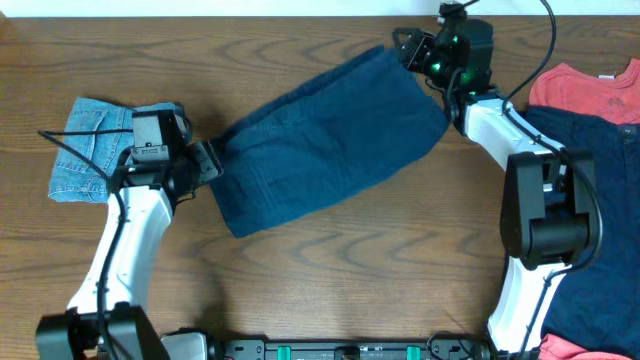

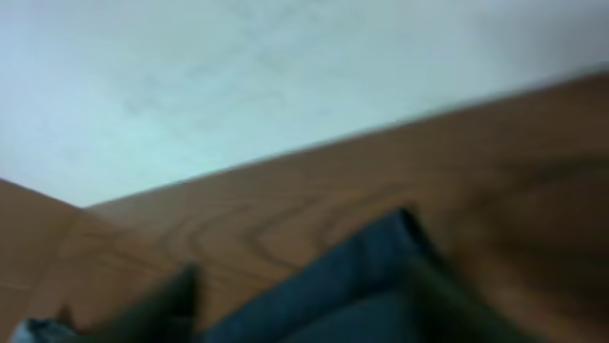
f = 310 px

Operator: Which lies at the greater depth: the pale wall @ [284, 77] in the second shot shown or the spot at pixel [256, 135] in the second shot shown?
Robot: spot at pixel [256, 135] in the second shot shown
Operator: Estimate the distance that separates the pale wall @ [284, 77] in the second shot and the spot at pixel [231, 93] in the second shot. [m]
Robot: 0.064
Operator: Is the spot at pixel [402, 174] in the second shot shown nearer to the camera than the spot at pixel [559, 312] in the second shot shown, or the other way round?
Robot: spot at pixel [559, 312] in the second shot shown
